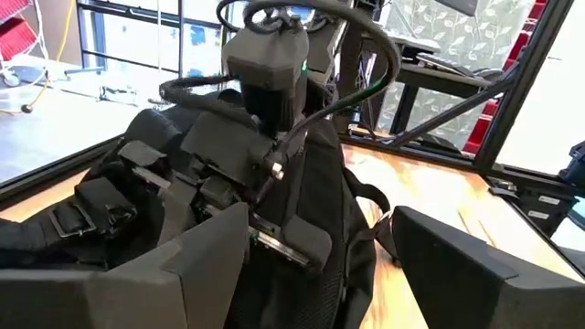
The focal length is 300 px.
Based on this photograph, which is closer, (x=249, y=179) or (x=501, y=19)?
(x=249, y=179)

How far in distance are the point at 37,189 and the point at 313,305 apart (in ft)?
1.074

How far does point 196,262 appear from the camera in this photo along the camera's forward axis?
0.064 metres

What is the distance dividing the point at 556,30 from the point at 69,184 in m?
0.883

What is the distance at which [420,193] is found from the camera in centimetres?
57.5

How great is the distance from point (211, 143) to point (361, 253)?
0.192 m

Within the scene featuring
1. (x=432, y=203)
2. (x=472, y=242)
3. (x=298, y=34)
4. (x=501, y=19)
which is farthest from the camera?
(x=501, y=19)

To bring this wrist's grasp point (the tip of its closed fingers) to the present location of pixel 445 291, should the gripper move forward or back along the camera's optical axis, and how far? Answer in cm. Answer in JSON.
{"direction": "back", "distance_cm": 3.5}

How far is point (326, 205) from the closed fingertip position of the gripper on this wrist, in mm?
216

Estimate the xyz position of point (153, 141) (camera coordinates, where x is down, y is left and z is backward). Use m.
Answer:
(-0.026, 0.143, -0.297)

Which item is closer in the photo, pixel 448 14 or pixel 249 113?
pixel 249 113

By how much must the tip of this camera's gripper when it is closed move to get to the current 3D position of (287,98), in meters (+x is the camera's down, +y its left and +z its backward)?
(-0.069, 0.016, -0.105)

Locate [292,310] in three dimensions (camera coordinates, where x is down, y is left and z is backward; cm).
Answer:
(11.0, 0.2, -22.6)

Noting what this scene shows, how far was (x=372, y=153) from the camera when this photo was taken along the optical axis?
73.8cm

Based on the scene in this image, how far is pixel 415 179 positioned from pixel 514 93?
0.960 ft

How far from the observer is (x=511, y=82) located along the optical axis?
0.646m

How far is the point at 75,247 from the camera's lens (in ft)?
0.805

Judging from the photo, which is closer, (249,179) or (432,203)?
(249,179)

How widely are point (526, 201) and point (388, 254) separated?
579 millimetres

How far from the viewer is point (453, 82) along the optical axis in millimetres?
1072

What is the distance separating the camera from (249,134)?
0.710 feet

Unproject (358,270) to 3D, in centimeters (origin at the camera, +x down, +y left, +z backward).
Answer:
(10.4, -6.4, -29.5)

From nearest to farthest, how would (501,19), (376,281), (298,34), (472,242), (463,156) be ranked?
1. (472,242)
2. (298,34)
3. (376,281)
4. (463,156)
5. (501,19)

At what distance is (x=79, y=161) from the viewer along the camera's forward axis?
0.375 metres

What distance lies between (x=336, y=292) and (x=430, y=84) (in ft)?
3.631

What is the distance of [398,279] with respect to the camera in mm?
339

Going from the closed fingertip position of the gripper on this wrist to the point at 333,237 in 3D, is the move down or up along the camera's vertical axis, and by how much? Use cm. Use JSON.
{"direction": "down", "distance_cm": 4.9}
